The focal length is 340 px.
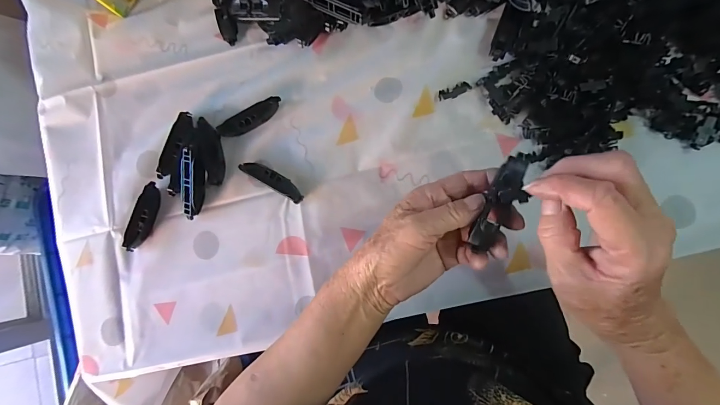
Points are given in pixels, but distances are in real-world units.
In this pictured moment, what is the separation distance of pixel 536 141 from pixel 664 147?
0.12 m

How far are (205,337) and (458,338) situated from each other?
11.46 inches

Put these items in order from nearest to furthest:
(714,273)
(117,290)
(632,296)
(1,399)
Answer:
(632,296)
(117,290)
(714,273)
(1,399)

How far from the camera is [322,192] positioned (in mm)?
381

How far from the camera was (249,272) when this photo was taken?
38.5cm

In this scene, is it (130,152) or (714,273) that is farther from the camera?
(714,273)

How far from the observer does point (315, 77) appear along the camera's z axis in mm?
397

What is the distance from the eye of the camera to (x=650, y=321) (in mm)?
217

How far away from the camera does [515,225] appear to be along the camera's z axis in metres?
0.26

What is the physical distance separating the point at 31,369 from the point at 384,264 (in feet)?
4.47

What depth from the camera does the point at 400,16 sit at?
388 mm

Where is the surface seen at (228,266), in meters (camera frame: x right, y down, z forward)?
(-0.149, 0.072, 0.389)

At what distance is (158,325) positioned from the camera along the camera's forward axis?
0.39 meters

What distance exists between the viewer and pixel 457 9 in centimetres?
37.2

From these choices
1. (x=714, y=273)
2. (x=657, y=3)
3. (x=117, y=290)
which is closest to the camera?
(x=657, y=3)

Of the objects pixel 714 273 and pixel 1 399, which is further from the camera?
pixel 1 399

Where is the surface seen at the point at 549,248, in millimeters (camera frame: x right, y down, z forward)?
(122, 29, 221)

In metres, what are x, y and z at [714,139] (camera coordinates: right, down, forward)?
(0.338, -0.060, 0.326)

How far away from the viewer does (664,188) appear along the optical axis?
336mm

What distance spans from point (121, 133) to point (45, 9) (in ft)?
0.65

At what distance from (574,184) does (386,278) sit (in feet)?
0.47

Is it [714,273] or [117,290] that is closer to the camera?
[117,290]

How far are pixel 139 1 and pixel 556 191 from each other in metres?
0.52
